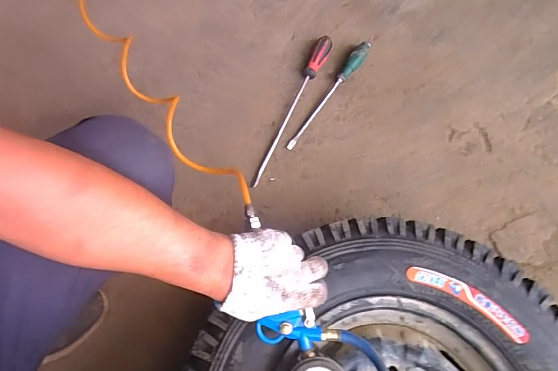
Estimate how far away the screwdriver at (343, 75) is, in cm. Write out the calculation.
Edge pixels: (367, 41), (291, 150)
Actual size parallel to the image plane: about 28.9 cm
Apparent size = sqrt((367 - 291)^2 + (150 - 41)^2) = 133 px
Focal length: about 360 px
Distance = focal length * actual size / apparent size = 360 * 28.9 / 133 = 78.2 cm
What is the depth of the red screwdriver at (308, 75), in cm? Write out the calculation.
Edge pixels: (325, 35), (255, 187)
Actual size parallel to the image plane: about 35.9 cm
Apparent size = sqrt((325 - 255)^2 + (187 - 35)^2) = 167 px
Distance = focal length * actual size / apparent size = 360 * 35.9 / 167 = 77.4 cm
